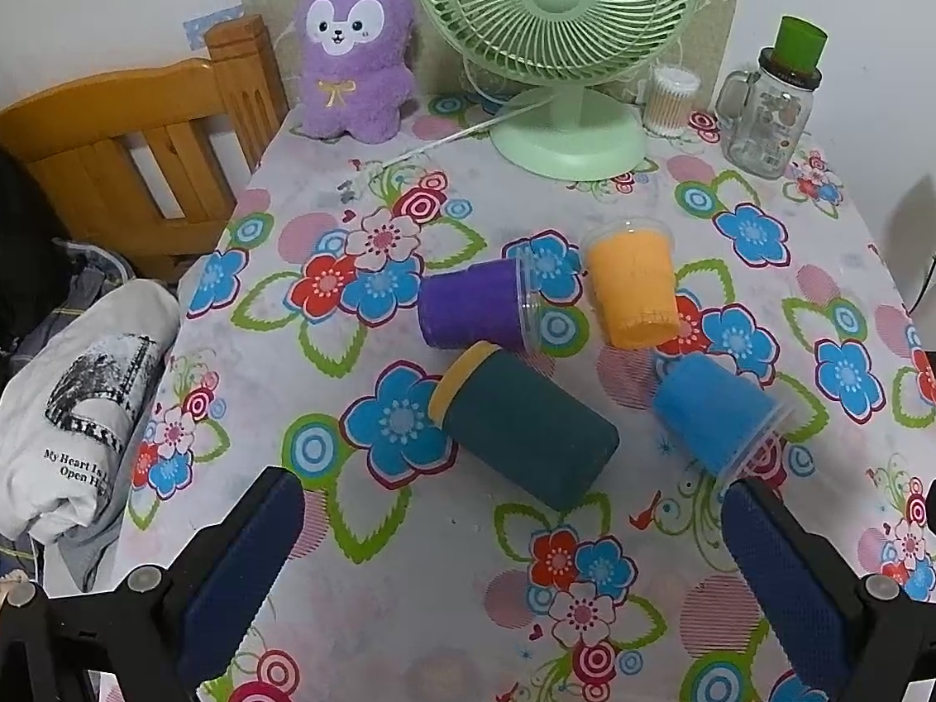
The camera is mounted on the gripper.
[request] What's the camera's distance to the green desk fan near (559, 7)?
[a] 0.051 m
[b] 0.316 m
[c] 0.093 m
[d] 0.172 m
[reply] [b] 0.316 m
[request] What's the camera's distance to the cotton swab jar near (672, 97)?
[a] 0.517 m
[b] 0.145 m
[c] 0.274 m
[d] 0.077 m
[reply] [a] 0.517 m
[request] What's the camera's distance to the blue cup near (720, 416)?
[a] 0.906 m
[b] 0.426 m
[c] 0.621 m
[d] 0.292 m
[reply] [d] 0.292 m
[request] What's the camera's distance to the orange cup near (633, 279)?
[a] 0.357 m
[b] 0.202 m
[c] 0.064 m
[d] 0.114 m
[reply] [a] 0.357 m
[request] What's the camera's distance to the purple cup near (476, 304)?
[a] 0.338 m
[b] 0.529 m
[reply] [a] 0.338 m
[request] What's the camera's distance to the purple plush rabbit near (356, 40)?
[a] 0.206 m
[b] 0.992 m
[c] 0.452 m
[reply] [c] 0.452 m
